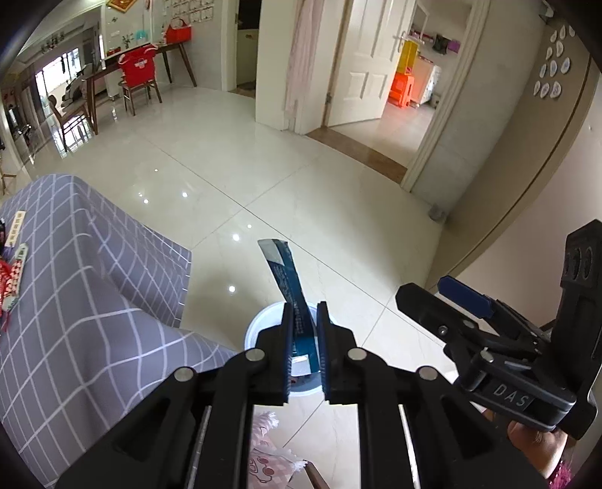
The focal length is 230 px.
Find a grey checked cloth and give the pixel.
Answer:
[75, 286]

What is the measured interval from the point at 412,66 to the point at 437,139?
7.233 feet

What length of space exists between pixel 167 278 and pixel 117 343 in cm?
27.1

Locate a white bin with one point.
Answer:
[260,324]

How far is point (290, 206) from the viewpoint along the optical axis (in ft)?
3.66

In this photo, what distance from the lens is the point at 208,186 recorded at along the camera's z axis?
1.14 meters

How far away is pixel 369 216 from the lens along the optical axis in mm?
1147

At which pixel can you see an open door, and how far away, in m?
(373,60), 1.317 m

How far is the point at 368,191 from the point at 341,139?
60.0cm

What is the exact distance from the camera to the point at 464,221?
0.85 meters

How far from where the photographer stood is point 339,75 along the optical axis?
1.29 meters

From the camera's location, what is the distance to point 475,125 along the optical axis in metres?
0.78

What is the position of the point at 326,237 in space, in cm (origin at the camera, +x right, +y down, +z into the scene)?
(10.5, -6.3, 103.7)

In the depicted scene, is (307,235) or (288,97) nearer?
(307,235)

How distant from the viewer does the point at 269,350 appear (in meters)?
0.08

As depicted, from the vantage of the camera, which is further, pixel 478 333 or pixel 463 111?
pixel 463 111

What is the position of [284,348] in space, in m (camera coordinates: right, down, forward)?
(-0.007, 0.036, 0.079)

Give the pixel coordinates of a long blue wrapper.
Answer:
(288, 282)

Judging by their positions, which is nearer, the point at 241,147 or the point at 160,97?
the point at 241,147

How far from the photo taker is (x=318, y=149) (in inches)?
57.21

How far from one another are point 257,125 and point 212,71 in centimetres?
132.3
